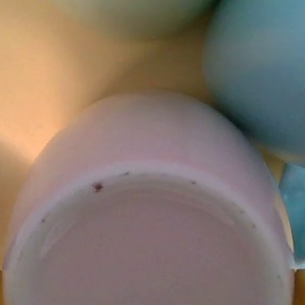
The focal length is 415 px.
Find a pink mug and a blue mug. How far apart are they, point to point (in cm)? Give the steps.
Pink mug: at (146, 266), depth ≈ 7.7 cm
Blue mug: at (304, 56), depth ≈ 7.8 cm
Gap in the image plane ≈ 4.9 cm
Depth gap = 7.8 - 7.7 = 0.1 cm
Straight-line distance = sqrt(gap in the image plane^2 + depth gap^2) = sqrt(4.9^2 + 0.1^2) = 4.9 cm
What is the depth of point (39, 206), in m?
0.077
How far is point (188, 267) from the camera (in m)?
0.076
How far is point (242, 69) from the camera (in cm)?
10.7
